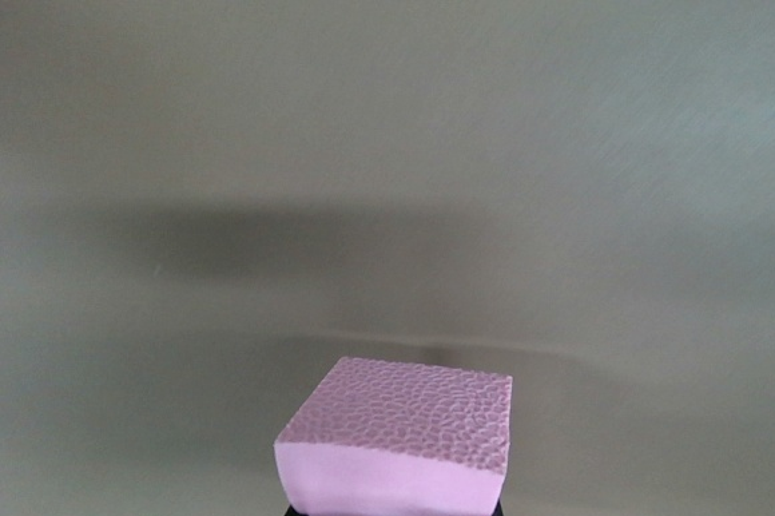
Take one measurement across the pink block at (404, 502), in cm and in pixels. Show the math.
Actual size ~ 5.1 cm
Edge pixels: (287, 491), (490, 511)
Size in the image = sqrt((490 - 287)**2 + (511 - 491)**2) = 204 px
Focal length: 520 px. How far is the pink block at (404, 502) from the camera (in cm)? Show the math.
Distance = focal length * actual size / size in the image = 520 * 5.1 / 204 = 13.0 cm
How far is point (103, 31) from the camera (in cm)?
21.0
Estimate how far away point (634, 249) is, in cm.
20.6
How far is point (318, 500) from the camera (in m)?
0.129
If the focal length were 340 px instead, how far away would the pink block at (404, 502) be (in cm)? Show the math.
Distance = focal length * actual size / size in the image = 340 * 5.1 / 204 = 8.5 cm
